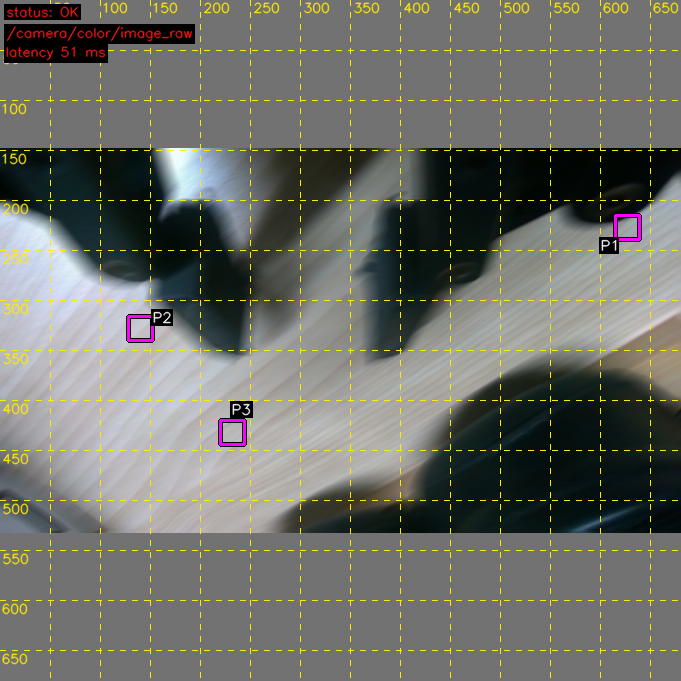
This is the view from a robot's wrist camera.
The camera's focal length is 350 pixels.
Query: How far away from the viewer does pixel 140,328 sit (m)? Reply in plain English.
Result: About 0.118 meters from the camera.
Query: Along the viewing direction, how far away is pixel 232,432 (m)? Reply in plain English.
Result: Approximately 0.136 meters.
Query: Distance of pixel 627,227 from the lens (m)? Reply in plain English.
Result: 0.099 meters, roughly.
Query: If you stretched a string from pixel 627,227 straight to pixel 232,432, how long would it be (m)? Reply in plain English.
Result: Approximately 0.147 meters.
